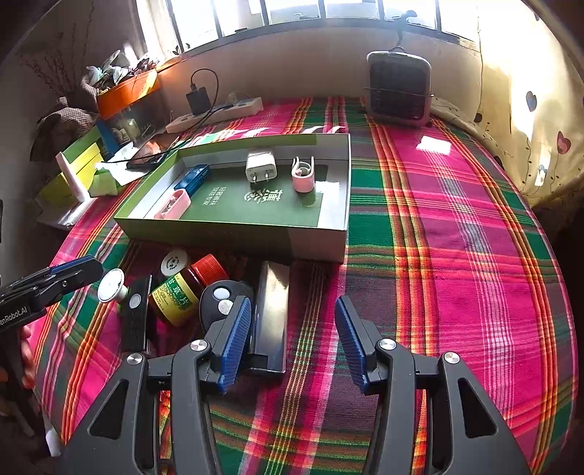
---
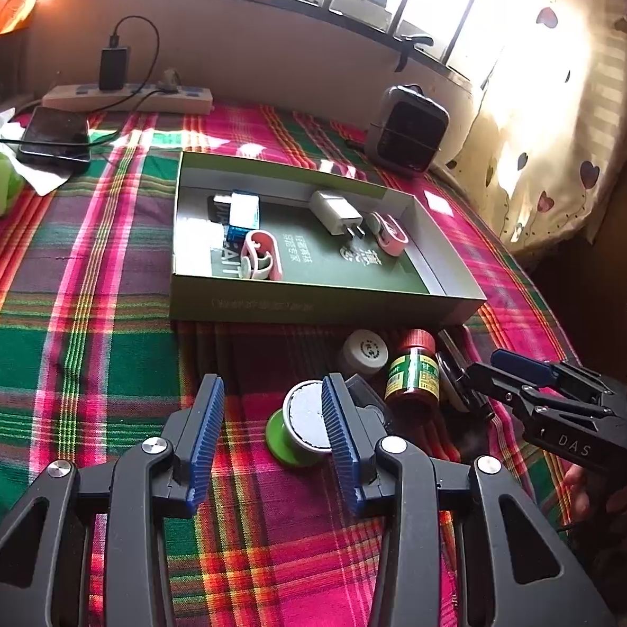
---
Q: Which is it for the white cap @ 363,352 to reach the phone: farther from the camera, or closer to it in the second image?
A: Farther.
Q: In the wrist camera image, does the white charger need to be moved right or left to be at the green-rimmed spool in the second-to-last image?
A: Left.
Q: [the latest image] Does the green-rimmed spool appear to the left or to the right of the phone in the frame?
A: Right.
